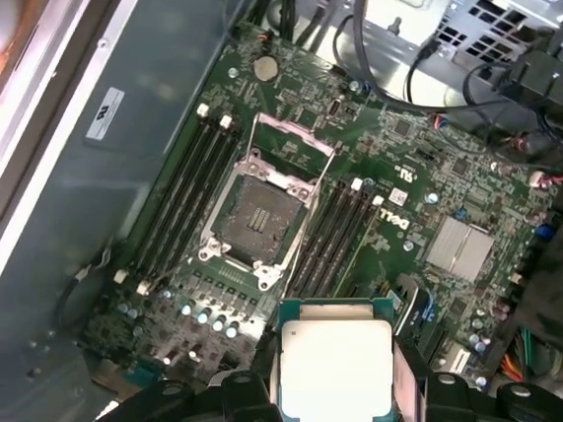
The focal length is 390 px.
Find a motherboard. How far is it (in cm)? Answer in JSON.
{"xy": [297, 189], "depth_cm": 31.9}
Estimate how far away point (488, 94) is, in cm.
34.3
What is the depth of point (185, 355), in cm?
32.5
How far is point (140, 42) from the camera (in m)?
0.20
